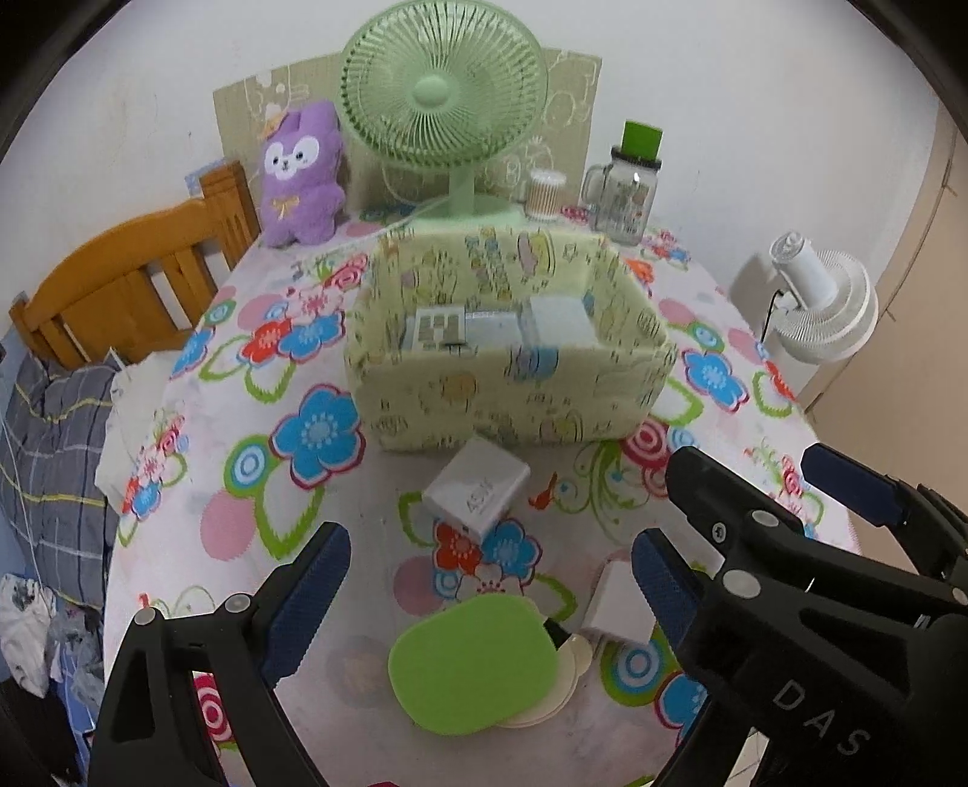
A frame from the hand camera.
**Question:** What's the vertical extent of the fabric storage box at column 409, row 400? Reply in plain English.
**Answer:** Its top is 3.9 inches up.

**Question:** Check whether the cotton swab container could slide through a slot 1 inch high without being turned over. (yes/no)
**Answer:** No.

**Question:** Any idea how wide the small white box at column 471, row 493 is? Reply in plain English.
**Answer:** Somewhere near 1.8 inches.

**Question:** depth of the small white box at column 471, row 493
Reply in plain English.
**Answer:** That's 8.8 inches.

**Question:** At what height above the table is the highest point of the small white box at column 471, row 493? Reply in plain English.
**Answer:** Its top is 1.0 inches up.

